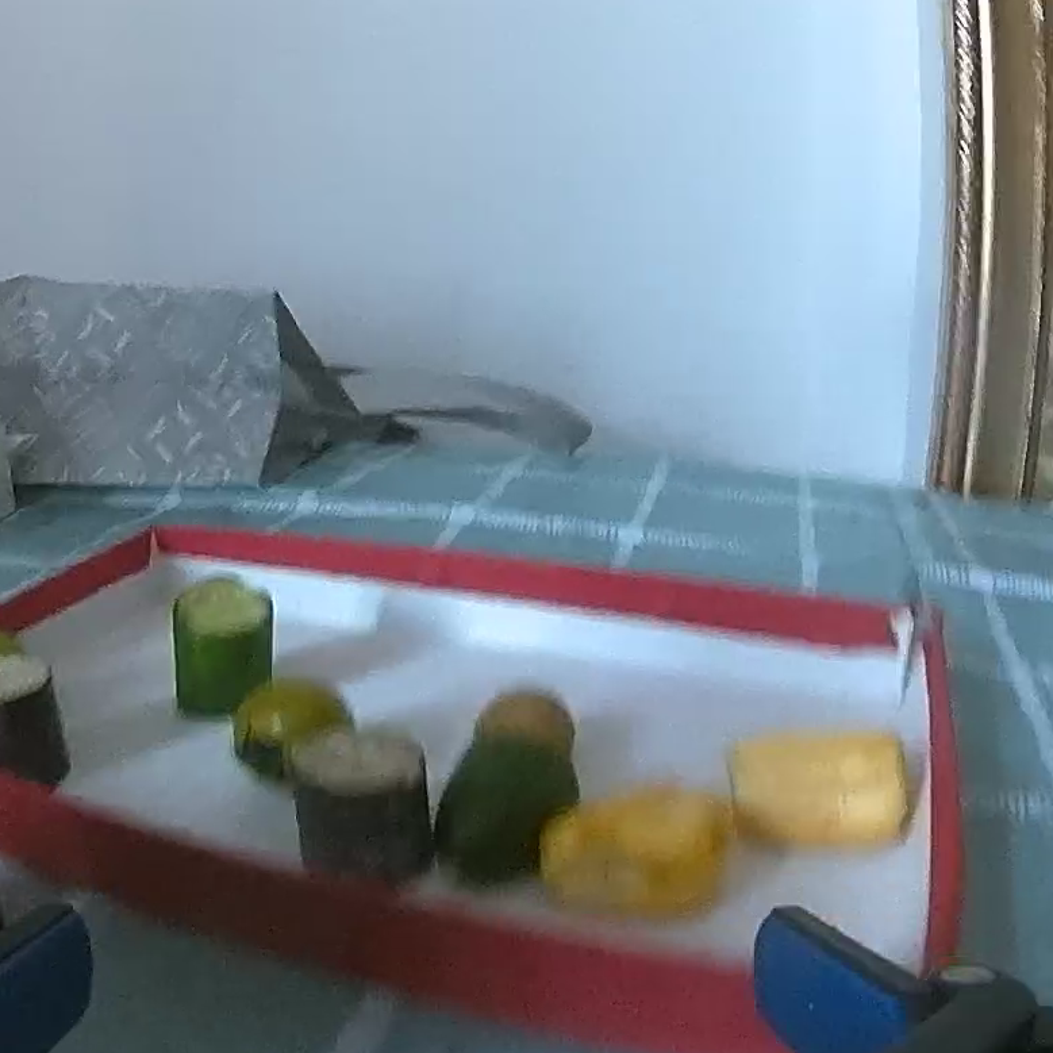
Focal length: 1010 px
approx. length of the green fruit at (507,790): 41 millimeters
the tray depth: 353 millimeters
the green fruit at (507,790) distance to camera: 247 millimeters
